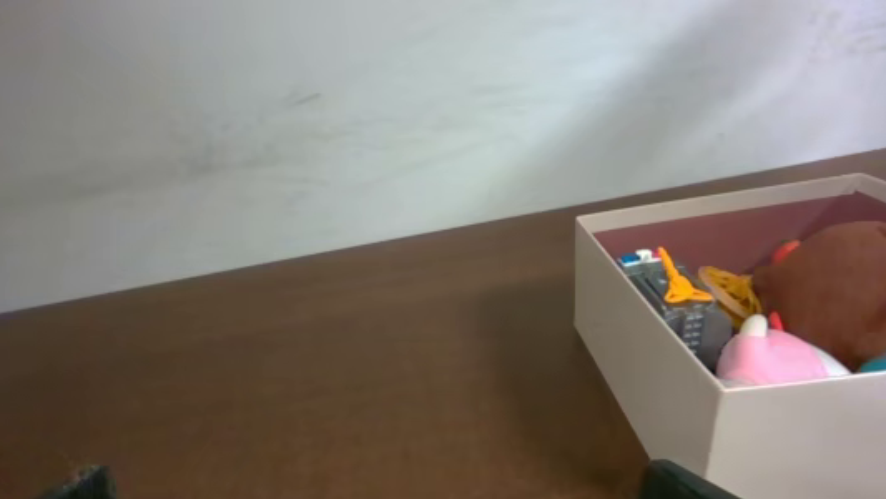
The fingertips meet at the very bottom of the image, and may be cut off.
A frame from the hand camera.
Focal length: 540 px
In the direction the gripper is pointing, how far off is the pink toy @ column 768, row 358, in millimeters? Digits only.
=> 170
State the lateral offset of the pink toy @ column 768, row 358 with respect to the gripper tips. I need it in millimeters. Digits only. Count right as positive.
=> 203
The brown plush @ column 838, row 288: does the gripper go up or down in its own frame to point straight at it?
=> down
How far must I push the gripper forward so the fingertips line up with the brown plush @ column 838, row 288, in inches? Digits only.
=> 8.0
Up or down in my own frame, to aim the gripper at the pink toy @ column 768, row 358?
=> down
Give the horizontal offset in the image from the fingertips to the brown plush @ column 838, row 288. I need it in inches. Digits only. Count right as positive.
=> 10.1
